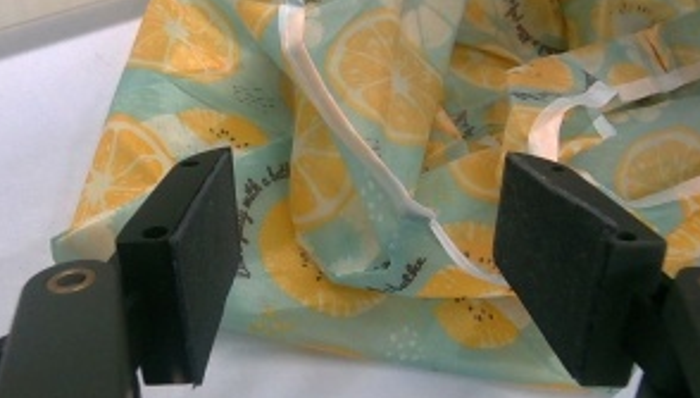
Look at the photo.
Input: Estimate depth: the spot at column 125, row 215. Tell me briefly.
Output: Close to 14cm.
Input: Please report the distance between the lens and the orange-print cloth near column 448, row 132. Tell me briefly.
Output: Approximately 19cm.
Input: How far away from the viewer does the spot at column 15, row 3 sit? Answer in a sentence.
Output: The spot at column 15, row 3 sits about 18cm away.
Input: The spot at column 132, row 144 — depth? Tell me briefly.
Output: Looks like 15cm.
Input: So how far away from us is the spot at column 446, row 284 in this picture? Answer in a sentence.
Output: It's 15cm away.
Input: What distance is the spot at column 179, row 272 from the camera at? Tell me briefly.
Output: Somewhere near 8cm.
